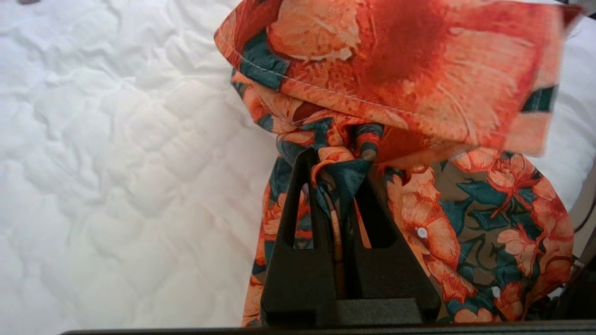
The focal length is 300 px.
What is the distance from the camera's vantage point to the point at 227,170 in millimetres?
371

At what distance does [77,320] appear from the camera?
0.317 meters

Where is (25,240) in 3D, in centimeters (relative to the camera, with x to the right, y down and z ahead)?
(-31.1, 7.7, 34.3)

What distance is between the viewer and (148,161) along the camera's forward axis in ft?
1.223

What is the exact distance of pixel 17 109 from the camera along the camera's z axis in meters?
0.395

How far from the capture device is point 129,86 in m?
0.405

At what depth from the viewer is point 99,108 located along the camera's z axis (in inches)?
15.49

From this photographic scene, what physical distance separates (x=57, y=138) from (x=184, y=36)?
21.4 cm

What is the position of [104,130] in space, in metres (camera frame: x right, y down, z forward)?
(-0.247, -0.054, 0.384)

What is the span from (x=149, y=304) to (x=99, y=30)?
37.8cm

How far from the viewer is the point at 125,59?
0.416 meters

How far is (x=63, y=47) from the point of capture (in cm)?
42.7

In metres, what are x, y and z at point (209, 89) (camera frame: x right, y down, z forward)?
(-0.119, -0.113, 0.406)

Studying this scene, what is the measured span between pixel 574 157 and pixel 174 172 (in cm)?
53.2

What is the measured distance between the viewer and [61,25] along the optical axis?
445 mm

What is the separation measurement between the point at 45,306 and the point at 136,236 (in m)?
0.112

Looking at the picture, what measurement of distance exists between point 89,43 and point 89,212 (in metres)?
0.246

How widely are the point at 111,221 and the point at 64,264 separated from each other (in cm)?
6.5
